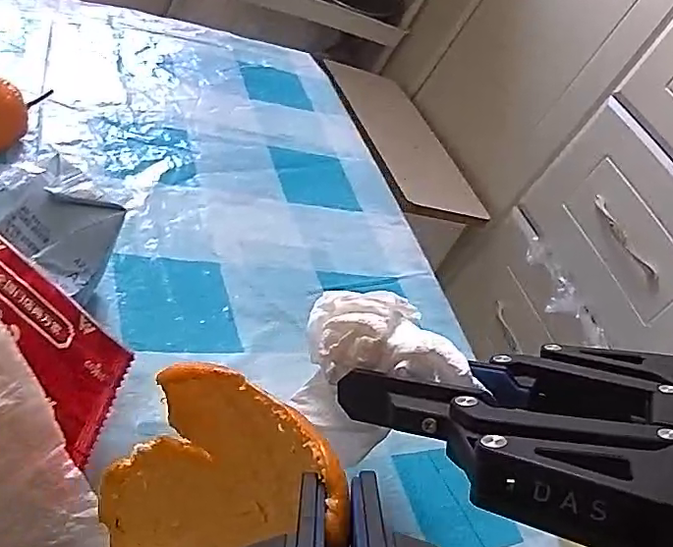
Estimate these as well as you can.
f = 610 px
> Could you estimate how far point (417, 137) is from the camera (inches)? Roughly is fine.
About 38 in.
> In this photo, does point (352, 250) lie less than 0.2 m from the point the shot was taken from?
No.
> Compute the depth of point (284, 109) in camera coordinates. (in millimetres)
About 445 mm.
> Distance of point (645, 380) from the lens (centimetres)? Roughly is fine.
About 19 cm.
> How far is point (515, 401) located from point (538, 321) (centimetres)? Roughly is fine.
About 66 cm.
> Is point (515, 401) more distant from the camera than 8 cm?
Yes.
